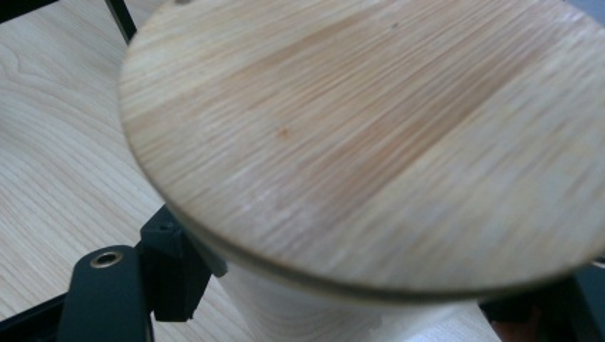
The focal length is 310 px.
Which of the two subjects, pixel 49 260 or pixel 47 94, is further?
pixel 47 94

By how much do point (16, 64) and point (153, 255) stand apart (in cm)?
33.4

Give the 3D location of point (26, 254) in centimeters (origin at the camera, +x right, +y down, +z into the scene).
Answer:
(-16.7, 5.1, 18.6)

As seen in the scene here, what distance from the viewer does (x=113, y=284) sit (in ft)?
0.213

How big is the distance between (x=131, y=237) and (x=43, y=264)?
0.163ft

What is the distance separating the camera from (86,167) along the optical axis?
0.224m

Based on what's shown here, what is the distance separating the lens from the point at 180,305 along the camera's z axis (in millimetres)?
79

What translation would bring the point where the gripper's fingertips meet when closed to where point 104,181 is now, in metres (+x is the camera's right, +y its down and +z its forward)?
(-0.148, 0.001, 0.105)

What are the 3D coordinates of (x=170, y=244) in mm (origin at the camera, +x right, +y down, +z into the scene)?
(-33, 18, 77)

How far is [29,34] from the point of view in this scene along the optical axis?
0.315m

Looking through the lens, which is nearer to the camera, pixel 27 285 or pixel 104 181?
pixel 27 285

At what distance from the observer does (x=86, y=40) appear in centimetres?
31.4

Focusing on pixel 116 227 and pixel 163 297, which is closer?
pixel 163 297

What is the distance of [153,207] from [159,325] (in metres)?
0.075

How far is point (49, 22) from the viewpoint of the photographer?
1.086 ft

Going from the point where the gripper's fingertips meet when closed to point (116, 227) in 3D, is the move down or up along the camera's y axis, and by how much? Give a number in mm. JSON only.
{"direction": "down", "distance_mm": 30}

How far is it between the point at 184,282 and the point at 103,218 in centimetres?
15.9

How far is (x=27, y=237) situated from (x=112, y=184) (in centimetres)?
5.5

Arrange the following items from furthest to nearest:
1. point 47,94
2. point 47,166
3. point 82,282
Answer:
point 47,94 → point 47,166 → point 82,282

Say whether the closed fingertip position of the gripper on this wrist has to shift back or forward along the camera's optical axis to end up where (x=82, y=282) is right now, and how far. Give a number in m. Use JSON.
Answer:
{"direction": "back", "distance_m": 0.048}

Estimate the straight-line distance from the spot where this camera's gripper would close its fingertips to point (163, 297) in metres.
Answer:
0.061

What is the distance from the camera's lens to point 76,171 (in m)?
0.222

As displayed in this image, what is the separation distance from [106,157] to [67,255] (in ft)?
0.248

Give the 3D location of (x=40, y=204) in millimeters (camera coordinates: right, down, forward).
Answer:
(-175, 23, 206)

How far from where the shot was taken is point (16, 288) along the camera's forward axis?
17.5cm

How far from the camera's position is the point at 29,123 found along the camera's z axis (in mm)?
247

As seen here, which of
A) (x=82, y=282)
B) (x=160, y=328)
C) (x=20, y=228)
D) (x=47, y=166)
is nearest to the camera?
(x=82, y=282)
